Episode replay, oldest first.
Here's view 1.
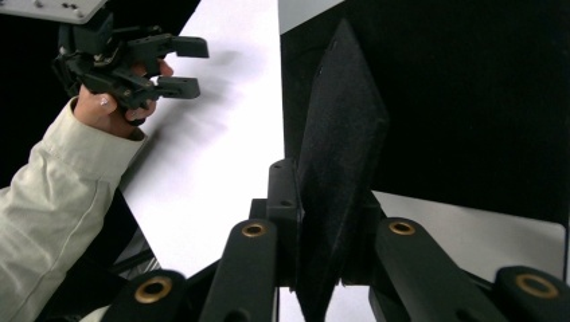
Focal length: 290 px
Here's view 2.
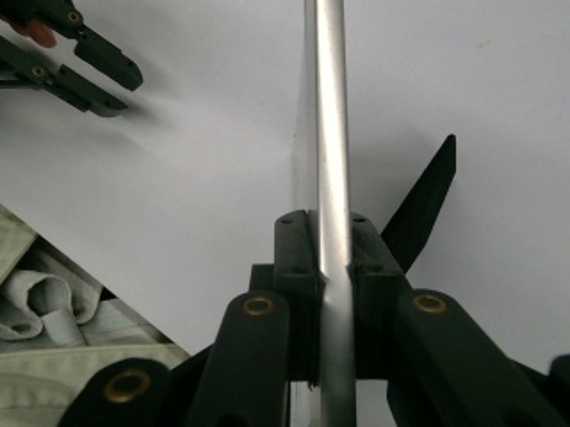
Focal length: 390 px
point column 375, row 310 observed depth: 77mm
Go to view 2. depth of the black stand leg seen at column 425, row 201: 225mm
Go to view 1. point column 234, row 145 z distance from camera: 301mm
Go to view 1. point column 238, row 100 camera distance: 332mm
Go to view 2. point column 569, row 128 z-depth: 219mm
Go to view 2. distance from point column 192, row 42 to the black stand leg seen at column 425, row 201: 194mm
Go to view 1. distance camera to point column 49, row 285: 393mm
